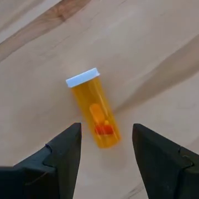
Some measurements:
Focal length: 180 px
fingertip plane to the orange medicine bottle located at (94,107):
4.4 cm
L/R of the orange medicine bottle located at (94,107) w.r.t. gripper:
left
